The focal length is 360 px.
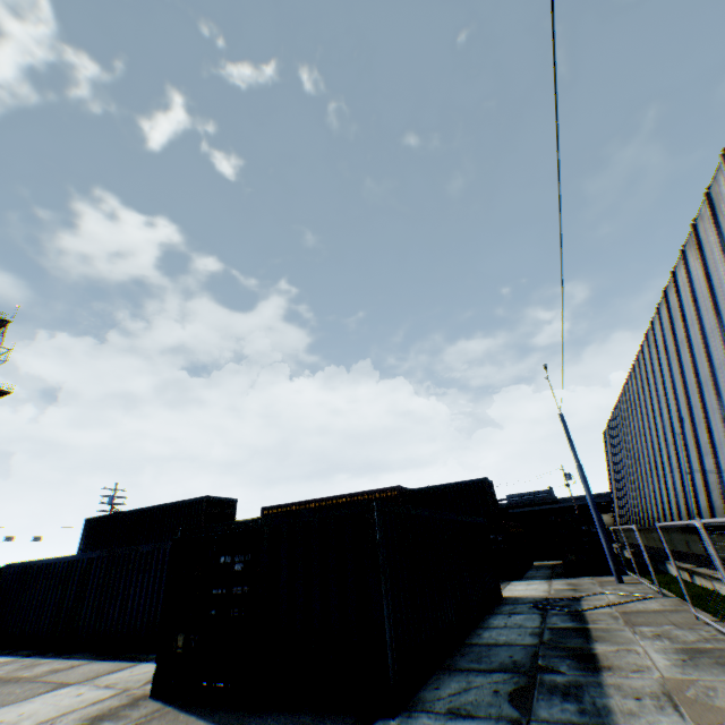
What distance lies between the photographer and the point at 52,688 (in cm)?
832

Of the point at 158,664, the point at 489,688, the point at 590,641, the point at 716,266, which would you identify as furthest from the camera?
the point at 716,266

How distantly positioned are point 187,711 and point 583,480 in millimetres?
17915

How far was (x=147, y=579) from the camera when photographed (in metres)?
12.1

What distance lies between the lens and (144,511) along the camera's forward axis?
2450 cm

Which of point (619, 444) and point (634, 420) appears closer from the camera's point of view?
point (634, 420)

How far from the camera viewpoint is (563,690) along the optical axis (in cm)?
568

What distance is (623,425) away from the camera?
91.7 feet

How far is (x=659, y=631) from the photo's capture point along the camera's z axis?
826 cm

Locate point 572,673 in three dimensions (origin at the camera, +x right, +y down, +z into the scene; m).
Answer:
(3.66, 5.42, 6.32)

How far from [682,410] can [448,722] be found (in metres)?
16.1

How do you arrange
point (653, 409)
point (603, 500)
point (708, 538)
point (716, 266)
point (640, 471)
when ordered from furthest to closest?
point (603, 500)
point (640, 471)
point (653, 409)
point (716, 266)
point (708, 538)

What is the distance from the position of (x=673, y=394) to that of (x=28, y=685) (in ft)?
77.4

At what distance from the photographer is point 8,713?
6.99 meters

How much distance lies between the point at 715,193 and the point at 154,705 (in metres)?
19.0

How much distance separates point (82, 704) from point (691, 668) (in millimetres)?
11137

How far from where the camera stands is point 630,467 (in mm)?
25938

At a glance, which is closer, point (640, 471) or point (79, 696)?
point (79, 696)

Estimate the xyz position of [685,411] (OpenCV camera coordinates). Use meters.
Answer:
(13.14, 2.00, 14.73)

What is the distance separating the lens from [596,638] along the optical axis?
8195 millimetres

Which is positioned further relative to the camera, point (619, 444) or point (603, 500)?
point (603, 500)

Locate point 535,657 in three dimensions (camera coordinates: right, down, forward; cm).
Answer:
(348, 595, 731)

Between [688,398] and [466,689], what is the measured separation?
14513 mm
